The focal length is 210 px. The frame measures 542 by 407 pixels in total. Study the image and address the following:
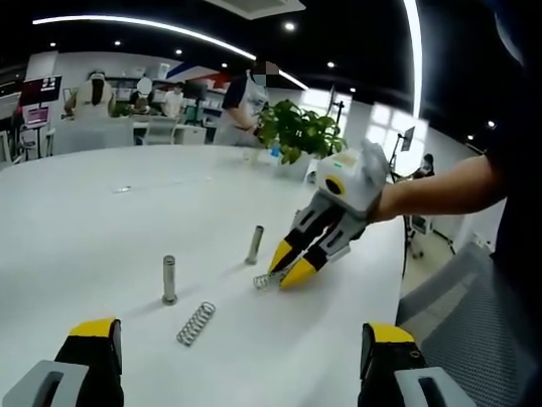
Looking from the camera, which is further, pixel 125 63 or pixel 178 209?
pixel 125 63

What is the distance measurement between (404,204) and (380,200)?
0.140ft

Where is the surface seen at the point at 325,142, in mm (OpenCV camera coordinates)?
(235, -260, 860)

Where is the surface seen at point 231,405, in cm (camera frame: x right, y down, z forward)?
(-2.6, 15.5, 10.7)

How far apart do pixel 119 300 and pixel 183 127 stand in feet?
9.955

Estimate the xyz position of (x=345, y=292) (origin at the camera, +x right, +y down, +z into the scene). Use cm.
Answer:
(11.3, 12.8, 28.3)

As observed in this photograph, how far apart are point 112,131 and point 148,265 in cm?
105.3

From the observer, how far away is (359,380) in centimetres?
14.7

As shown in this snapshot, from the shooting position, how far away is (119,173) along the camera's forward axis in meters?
0.506

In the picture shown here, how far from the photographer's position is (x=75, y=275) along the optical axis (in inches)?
6.40

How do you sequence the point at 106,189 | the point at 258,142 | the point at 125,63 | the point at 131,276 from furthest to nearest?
the point at 125,63
the point at 258,142
the point at 106,189
the point at 131,276

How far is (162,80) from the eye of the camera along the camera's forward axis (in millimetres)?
3847

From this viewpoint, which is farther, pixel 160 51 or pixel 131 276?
pixel 160 51

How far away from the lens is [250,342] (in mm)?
174

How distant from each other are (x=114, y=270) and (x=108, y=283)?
0.025 m

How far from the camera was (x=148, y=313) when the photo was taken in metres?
0.166

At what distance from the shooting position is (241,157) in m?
1.108

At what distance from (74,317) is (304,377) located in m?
0.235

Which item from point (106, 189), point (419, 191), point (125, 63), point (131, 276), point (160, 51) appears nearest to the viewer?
point (131, 276)

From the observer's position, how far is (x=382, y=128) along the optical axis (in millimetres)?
4387

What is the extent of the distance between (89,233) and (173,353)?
0.788 feet

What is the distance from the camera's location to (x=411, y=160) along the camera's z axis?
149.86 inches

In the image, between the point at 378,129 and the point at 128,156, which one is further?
the point at 378,129
